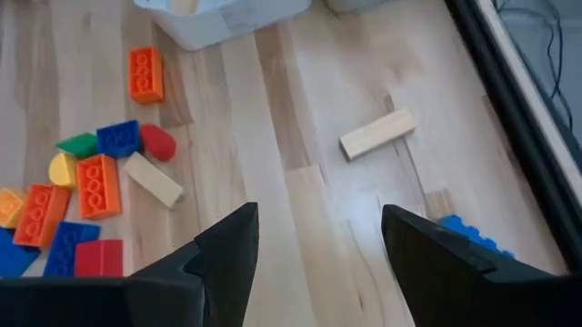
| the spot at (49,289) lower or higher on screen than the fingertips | lower |
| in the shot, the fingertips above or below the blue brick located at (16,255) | above |
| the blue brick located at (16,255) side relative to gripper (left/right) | left |
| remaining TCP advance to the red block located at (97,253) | 13.9 cm |
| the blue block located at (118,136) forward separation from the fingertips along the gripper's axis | 22.1 cm |
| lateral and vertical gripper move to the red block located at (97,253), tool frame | 20.1 cm to the left; 12.4 cm down |
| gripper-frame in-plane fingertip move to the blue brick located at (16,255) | 29.9 cm to the left; 13.8 cm down |
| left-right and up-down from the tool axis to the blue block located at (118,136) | 20.7 cm to the left; 2.9 cm down |
